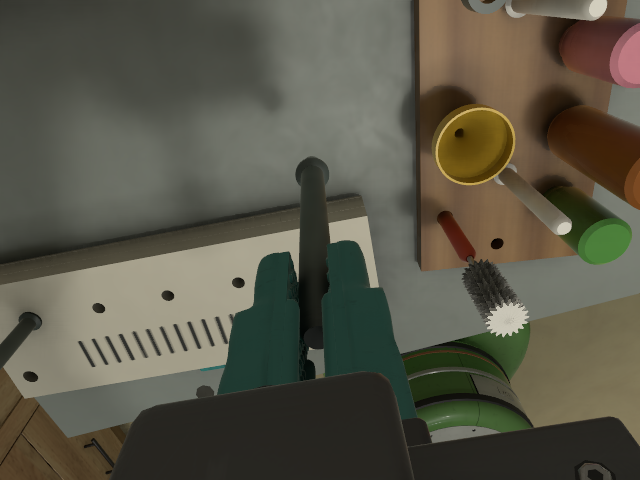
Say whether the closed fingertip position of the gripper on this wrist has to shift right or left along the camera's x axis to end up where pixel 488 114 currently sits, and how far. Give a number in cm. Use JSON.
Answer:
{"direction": "right", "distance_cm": 11.3}

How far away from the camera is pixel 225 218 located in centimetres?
40.4

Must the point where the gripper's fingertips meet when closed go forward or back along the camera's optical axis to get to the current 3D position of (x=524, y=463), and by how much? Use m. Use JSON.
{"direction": "back", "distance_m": 0.094}

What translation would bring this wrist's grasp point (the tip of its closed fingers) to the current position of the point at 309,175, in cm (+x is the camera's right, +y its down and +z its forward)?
(-0.4, -4.6, 7.4)

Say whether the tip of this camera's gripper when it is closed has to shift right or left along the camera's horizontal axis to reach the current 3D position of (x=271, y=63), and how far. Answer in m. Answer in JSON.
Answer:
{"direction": "left", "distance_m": 0.034}

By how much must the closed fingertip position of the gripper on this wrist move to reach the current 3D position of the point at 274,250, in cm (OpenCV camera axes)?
(-3.5, -0.6, 21.3)

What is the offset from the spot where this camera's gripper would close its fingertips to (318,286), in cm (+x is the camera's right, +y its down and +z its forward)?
(0.1, 0.0, -1.3)

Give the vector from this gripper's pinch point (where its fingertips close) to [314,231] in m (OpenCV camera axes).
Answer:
(-0.001, -0.017, 0.020)

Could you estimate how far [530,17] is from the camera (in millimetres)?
320

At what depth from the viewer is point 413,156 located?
1.254ft

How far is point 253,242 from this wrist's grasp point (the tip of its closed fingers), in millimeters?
216

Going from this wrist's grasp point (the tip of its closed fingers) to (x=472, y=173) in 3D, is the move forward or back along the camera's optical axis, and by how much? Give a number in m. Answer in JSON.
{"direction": "forward", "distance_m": 0.172}

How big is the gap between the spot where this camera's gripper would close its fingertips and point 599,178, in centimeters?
22.1

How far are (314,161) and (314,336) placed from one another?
0.131 meters

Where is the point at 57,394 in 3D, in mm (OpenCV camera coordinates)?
(-275, 162, 494)

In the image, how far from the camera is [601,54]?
27.3 cm

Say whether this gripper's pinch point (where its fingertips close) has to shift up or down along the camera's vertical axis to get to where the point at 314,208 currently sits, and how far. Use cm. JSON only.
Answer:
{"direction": "up", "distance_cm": 2.7}

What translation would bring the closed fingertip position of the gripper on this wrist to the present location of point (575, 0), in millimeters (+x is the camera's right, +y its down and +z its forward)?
(130, -134, 79)
